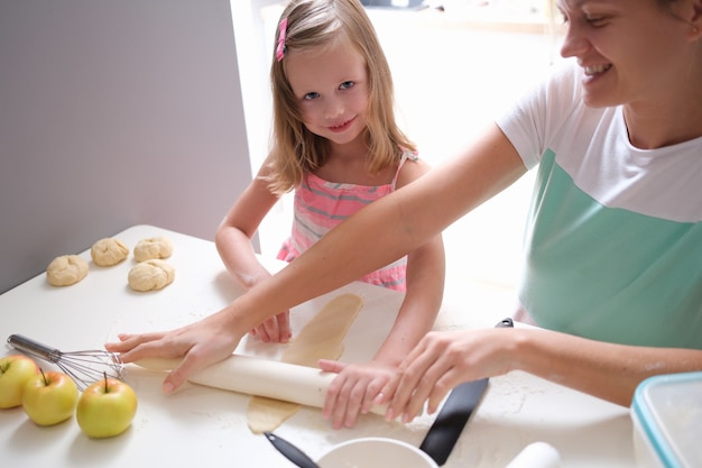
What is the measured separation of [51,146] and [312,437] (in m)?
0.88

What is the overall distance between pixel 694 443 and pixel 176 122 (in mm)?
1377

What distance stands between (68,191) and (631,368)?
117 cm

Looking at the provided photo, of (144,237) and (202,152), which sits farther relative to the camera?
(202,152)

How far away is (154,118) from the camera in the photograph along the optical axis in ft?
5.01

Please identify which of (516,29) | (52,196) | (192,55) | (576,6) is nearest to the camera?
(576,6)

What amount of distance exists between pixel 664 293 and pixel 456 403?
0.40m

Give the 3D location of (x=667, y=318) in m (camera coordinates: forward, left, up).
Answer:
(0.99, -0.51, -0.13)

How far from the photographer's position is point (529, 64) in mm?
2545

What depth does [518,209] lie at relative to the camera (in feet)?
9.09

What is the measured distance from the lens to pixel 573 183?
105 centimetres

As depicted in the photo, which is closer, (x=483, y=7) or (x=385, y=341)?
(x=385, y=341)

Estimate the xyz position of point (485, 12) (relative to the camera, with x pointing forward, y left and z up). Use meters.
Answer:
(2.53, -0.55, 0.91)

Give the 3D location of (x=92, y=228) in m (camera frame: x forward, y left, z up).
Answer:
(1.44, 0.60, 0.01)

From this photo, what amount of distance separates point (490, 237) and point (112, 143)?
1772mm

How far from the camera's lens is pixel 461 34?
2.62 meters

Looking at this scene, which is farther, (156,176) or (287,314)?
(156,176)

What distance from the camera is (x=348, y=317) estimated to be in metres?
1.07

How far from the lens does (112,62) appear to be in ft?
4.59

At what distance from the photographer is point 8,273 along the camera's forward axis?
4.24 ft

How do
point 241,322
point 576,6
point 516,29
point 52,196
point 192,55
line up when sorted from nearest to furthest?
point 576,6, point 241,322, point 52,196, point 192,55, point 516,29

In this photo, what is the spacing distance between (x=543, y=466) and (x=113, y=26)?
1252 mm

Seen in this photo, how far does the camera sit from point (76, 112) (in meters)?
1.35
